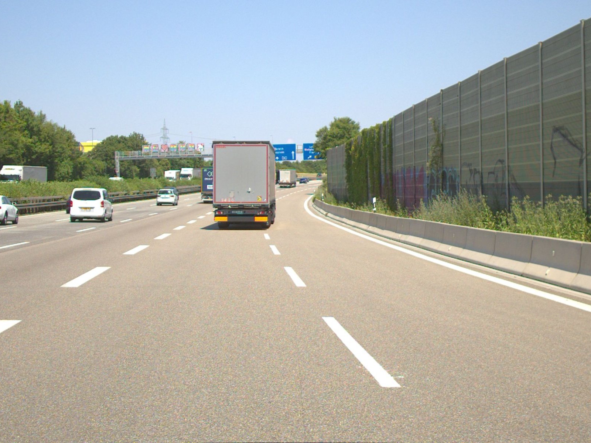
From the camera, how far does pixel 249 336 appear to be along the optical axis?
1407 cm

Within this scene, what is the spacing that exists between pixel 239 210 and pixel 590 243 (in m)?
34.4

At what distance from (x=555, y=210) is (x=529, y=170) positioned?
7.81 meters

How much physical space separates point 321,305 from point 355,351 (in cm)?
543

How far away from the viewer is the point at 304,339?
45.3 ft

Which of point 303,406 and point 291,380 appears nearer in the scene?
point 303,406

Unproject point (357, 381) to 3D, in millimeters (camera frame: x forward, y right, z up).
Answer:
(10726, 521, -1343)

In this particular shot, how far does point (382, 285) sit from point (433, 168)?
105ft

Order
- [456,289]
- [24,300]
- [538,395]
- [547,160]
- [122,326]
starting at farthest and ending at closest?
[547,160] → [456,289] → [24,300] → [122,326] → [538,395]

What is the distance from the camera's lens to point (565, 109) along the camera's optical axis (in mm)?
31020

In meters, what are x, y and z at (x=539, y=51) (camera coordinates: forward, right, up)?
(33.61, 6.46, 4.48)

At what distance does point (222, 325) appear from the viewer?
596 inches

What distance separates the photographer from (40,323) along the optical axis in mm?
15162

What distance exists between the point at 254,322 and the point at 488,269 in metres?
12.4

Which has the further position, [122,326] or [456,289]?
[456,289]

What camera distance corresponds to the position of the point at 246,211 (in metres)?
55.8

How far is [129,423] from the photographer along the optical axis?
28.3ft

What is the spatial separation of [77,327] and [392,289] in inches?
302

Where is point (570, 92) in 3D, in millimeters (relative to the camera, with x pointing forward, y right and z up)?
(30502, 6625, 3091)

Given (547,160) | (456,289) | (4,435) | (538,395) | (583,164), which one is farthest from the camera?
(547,160)

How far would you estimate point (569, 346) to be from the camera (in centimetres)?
1340

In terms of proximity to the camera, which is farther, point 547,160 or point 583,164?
point 547,160

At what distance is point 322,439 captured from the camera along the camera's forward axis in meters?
8.10
